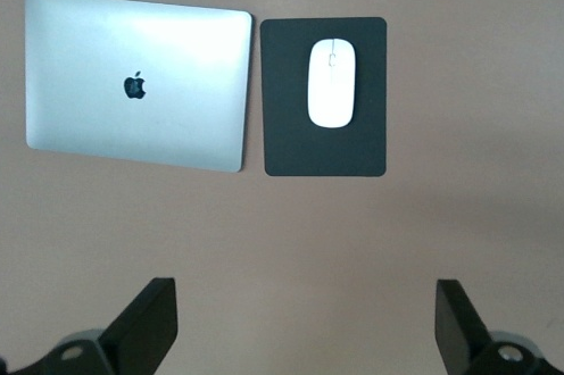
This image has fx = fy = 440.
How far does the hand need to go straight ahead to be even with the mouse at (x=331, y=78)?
405 mm
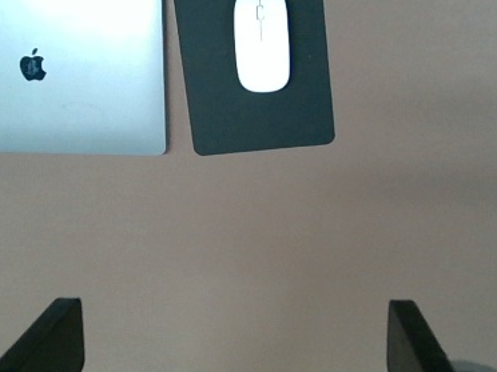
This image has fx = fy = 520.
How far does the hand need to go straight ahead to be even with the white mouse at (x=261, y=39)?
408 mm
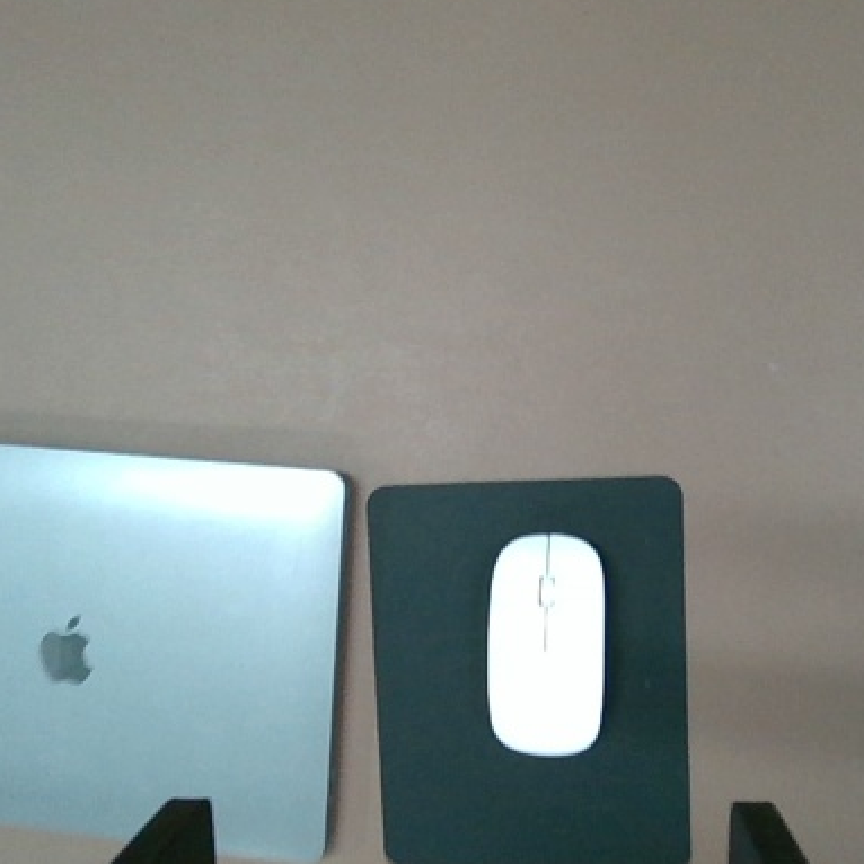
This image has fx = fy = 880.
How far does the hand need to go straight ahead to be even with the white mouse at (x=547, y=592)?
272 mm
